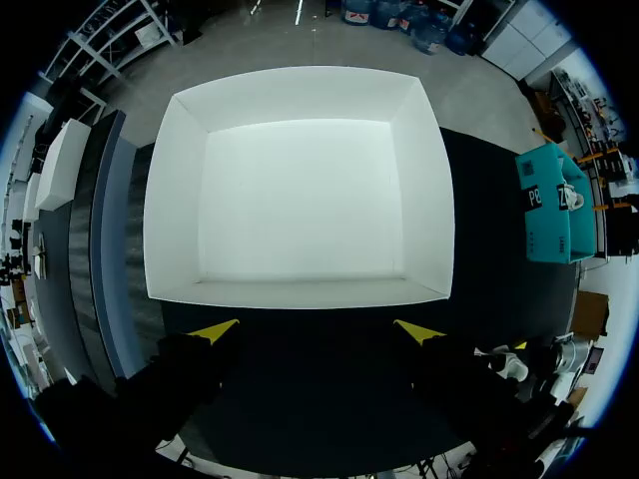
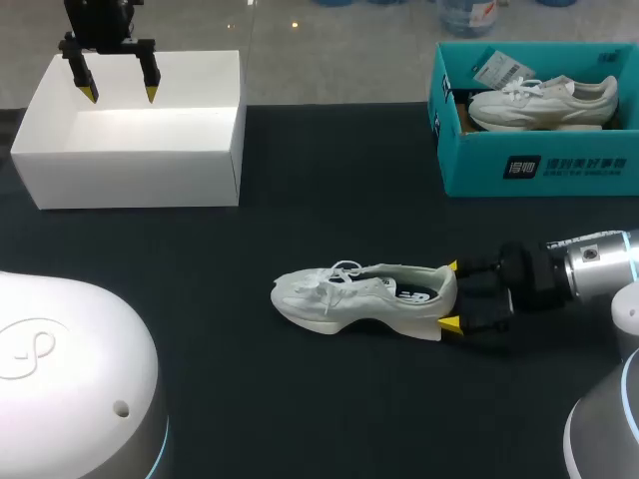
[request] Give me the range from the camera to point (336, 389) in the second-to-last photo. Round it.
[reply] I'd say 35 centimeters.
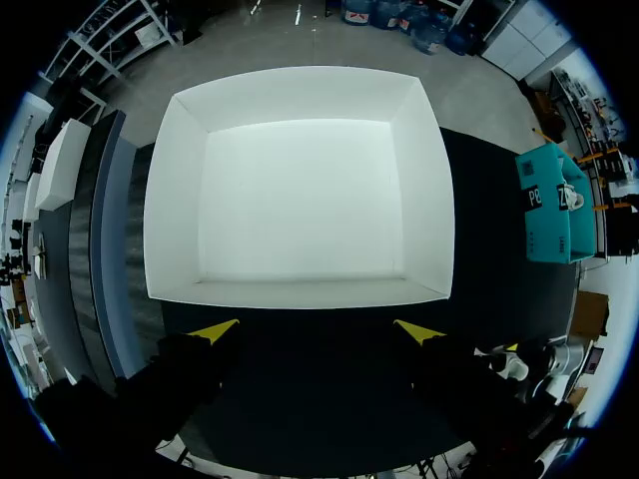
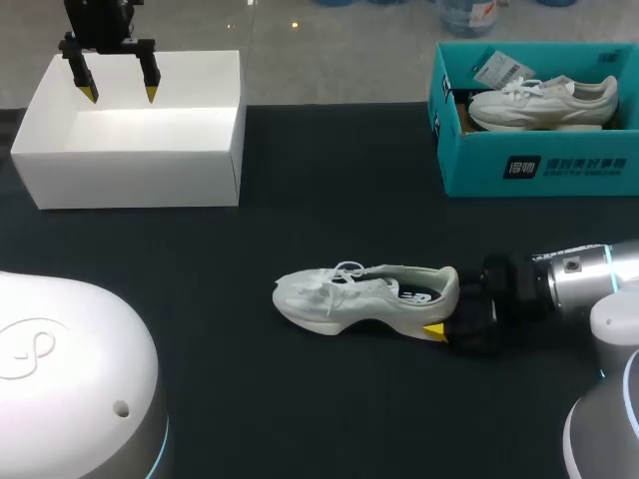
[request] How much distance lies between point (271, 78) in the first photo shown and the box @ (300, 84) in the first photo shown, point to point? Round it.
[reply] Estimated: 5 centimeters.
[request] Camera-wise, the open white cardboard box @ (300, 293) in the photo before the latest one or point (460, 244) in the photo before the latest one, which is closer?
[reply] Should be the open white cardboard box @ (300, 293) in the photo before the latest one.
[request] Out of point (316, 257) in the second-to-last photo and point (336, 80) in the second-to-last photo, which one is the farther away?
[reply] Point (316, 257) in the second-to-last photo.
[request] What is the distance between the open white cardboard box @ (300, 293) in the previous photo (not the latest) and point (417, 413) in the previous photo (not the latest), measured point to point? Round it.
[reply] Close to 44 centimeters.
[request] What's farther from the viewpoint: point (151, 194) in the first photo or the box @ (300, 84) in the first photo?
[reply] The box @ (300, 84) in the first photo sits farther back.
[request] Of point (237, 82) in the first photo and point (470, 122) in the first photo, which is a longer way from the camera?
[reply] The farther one is point (470, 122) in the first photo.
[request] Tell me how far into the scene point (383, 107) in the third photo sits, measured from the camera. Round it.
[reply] Looks like 30 centimeters.
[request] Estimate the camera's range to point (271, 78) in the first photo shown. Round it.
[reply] Around 23 centimeters.
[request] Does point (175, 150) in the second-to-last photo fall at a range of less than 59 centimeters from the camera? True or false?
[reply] True
